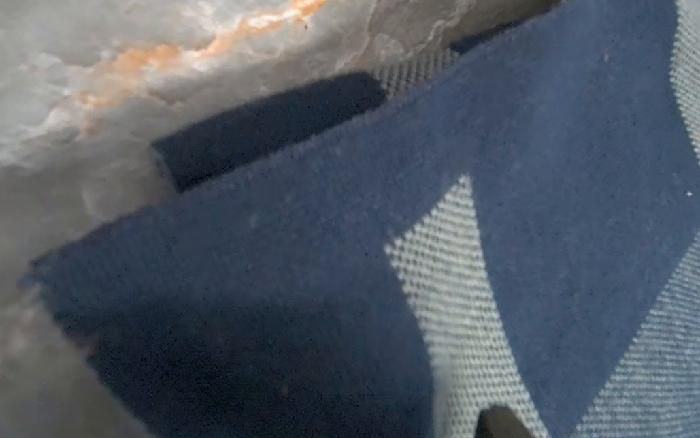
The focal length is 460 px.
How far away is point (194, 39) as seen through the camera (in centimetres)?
9.9

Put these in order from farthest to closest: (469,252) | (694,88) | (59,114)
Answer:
(694,88) → (469,252) → (59,114)

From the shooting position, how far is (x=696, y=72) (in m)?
0.170

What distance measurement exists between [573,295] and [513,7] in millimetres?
89

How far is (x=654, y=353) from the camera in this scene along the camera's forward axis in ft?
0.502

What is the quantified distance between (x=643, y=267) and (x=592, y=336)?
0.033m

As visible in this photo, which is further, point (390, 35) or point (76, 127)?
point (390, 35)

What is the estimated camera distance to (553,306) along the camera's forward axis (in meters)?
0.130

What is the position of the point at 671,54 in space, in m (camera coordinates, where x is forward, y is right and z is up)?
(0.161, 0.115, 0.056)

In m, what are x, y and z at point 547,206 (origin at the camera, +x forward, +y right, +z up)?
(0.129, 0.055, 0.004)

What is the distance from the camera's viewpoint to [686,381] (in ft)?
0.525

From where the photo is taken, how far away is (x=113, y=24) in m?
0.091

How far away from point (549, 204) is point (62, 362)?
4.77 inches

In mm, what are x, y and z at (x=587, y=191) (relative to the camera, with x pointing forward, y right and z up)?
(138, 71, 8)

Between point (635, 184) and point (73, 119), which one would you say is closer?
point (73, 119)

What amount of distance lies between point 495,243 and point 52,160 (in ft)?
0.330

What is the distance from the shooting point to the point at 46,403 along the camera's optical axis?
8.7 cm

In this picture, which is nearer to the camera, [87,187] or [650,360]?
[87,187]

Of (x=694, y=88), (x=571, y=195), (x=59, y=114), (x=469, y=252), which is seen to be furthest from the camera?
(x=694, y=88)

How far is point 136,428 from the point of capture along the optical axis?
0.311 ft

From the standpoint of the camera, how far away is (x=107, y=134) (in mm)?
91

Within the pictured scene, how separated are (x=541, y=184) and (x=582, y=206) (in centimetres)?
1.9

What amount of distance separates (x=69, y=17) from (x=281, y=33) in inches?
1.78
